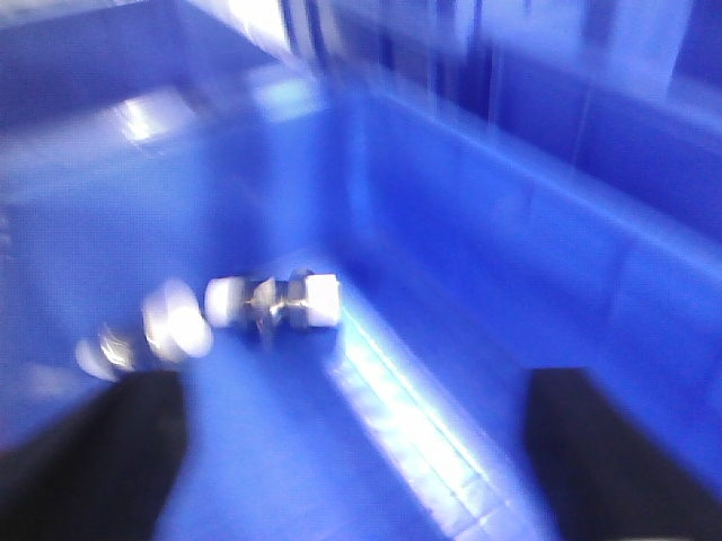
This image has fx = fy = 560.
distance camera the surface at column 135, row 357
Roughly 42.3 cm.
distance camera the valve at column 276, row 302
Roughly 44.0 cm.
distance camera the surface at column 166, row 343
Roughly 42.9 cm.
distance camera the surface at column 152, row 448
Roughly 9.5 cm.
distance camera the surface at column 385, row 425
Roughly 37.3 cm.
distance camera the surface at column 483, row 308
Roughly 42.1 cm.
